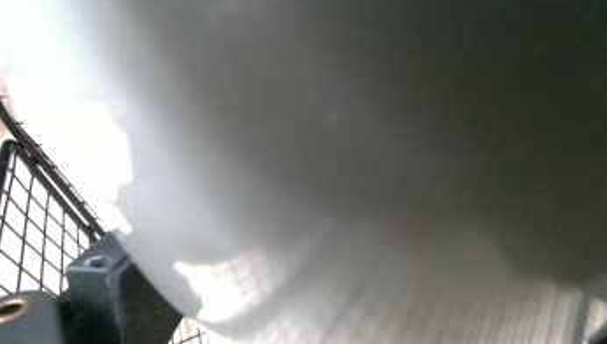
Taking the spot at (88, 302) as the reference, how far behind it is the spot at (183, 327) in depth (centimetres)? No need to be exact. 14 centimeters
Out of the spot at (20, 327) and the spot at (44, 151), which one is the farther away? the spot at (44, 151)
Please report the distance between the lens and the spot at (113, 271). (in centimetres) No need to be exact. 6 centimeters
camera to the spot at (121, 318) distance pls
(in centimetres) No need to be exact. 7 centimeters
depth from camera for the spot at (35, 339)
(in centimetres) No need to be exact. 6 centimeters
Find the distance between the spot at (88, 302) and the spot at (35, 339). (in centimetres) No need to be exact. 1 centimeter
